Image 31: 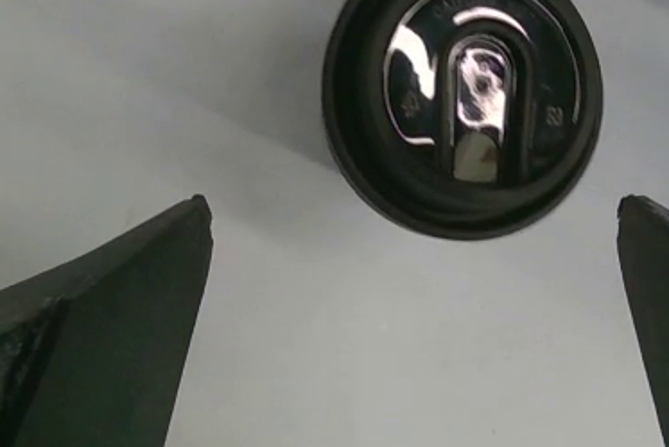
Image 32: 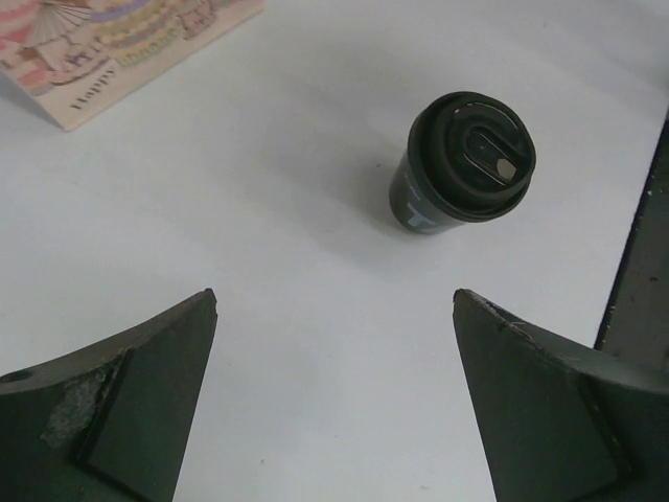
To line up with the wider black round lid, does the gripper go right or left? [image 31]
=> Right
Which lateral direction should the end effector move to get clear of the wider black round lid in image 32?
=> Left
